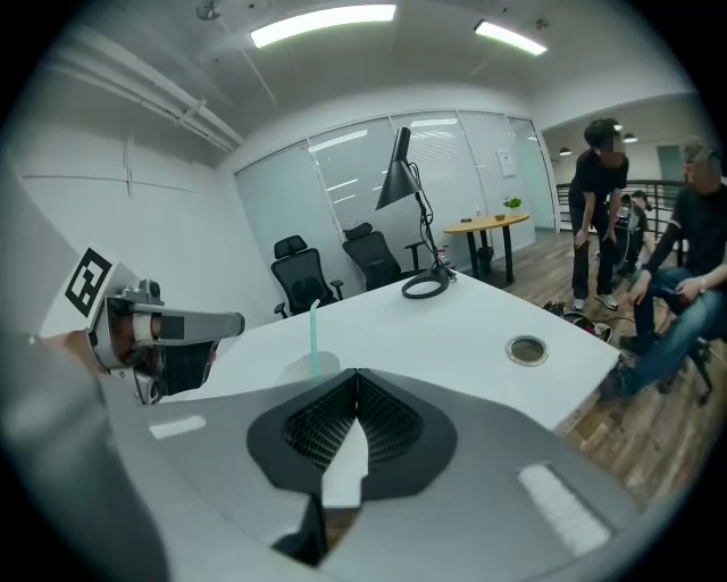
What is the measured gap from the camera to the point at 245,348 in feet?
1.65

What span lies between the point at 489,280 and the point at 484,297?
1.80 m

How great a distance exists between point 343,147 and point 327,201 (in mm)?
687

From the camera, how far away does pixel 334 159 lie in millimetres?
1713

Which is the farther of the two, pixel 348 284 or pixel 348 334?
pixel 348 284

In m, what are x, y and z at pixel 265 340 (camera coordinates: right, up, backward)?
(-0.326, -0.170, -0.516)

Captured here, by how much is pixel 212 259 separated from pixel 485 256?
3004 millimetres

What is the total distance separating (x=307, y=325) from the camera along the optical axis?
0.53 m

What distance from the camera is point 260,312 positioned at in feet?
6.44

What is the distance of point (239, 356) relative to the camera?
0.46m

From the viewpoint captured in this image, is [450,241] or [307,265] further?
[450,241]

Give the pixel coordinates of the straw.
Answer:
(314, 332)

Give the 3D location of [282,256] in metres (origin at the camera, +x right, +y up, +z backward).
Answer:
(-0.803, 0.327, -1.602)

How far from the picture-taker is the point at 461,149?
1646 millimetres

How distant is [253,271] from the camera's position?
200.6 cm

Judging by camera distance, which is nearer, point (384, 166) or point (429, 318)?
point (429, 318)

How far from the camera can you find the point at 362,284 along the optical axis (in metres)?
2.20

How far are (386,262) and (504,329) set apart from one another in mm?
1503
